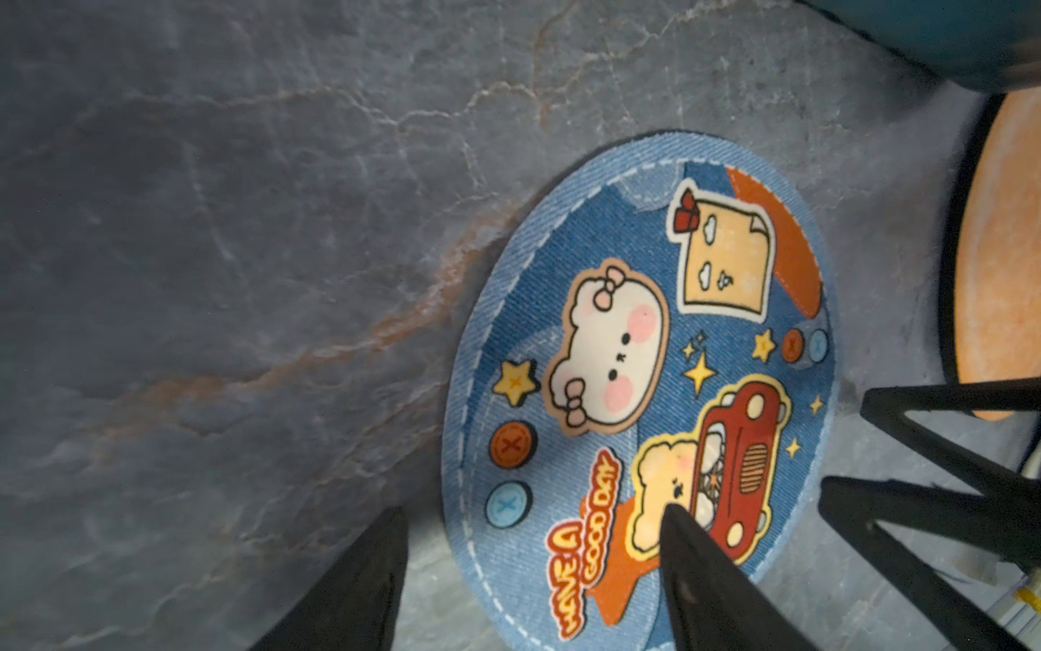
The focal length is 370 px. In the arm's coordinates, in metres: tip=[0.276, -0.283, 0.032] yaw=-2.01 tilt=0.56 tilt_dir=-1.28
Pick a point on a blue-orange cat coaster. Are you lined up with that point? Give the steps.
Blue-orange cat coaster: pixel (641, 389)
Spot straight below the gripper: (504, 499)
Gap right in the image ≈ 0.048 m
Gap up in the image ≈ 0.026 m
Image right, in the arm's axes = (cos(yaw), sin(yaw)) = (cos(-2.01), sin(-2.01)) = (-0.425, -0.905)
Image up, in the arm's axes = (-sin(yaw), cos(yaw)) = (0.905, -0.425)
Move = gap right × image right + gap up × image up = 0.048 × (-0.425, -0.905) + 0.026 × (0.905, -0.425) = (0.003, -0.054) m
New position = tip + move = (0.276, -0.283) + (0.003, -0.054) = (0.279, -0.337) m
Length of the move = √(0.003² + (-0.054)²) = 0.054 m
Lined up (within 0.02 m)? 0.054 ≥ 0.02, so no
